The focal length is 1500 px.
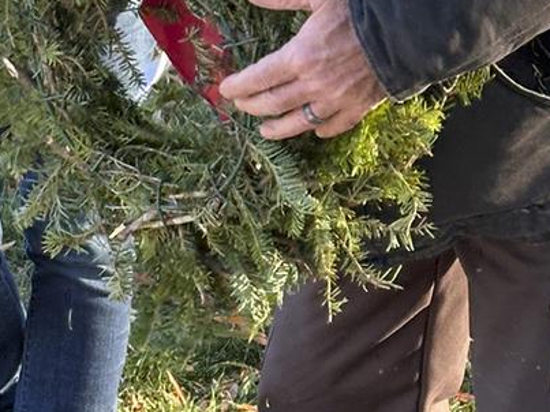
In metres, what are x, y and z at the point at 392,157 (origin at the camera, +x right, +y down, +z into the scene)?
(0.16, -0.07, 2.07)

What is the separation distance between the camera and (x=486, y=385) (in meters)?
2.48

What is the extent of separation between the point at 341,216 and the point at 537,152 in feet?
1.04

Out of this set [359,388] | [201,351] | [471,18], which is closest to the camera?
[471,18]

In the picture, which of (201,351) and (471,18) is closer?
(471,18)

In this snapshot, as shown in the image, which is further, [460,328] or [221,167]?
[460,328]

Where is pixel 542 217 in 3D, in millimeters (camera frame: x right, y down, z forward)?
(395, 18, 2246)

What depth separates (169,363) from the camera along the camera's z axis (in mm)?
4078

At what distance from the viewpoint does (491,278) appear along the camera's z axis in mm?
2399

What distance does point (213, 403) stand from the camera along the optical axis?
13.1 feet

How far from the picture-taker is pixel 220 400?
4056mm

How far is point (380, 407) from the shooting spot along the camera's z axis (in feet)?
8.89

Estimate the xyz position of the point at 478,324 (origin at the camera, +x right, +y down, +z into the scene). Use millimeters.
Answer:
(331, 193, 2463)

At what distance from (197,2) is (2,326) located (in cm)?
133

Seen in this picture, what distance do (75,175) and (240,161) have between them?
249 millimetres

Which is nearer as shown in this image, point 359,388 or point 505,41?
point 505,41

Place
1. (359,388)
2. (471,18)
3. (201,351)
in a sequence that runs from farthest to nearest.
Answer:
(201,351) > (359,388) > (471,18)

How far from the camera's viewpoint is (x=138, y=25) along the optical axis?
2.41 meters

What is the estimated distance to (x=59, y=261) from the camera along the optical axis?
3.03 metres

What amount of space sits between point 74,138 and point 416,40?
0.52 metres

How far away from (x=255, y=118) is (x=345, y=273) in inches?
18.3

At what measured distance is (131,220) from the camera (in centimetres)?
206

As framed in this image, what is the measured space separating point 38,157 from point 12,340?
43.5 inches
